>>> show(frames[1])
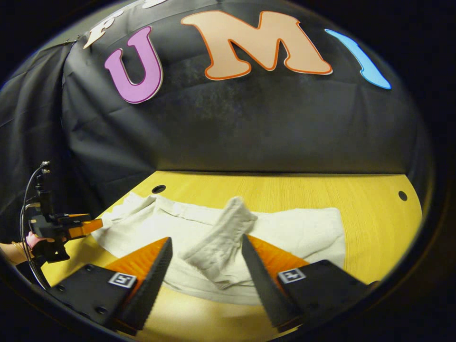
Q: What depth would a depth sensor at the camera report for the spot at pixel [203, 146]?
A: ~477 mm
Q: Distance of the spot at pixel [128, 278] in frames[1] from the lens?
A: ~51 mm
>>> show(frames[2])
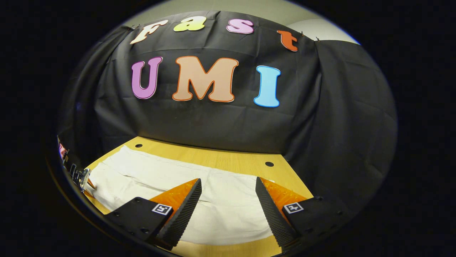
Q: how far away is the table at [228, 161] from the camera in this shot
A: ~629 mm
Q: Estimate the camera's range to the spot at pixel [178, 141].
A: ~705 mm
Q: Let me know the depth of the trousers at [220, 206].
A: ~297 mm
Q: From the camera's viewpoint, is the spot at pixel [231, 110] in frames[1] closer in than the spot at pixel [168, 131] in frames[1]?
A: yes
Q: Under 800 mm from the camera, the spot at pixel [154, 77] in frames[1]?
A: yes
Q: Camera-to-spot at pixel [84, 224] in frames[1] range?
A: ~235 mm
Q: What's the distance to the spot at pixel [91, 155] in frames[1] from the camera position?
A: ~582 mm
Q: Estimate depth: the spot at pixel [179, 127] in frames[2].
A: ~667 mm
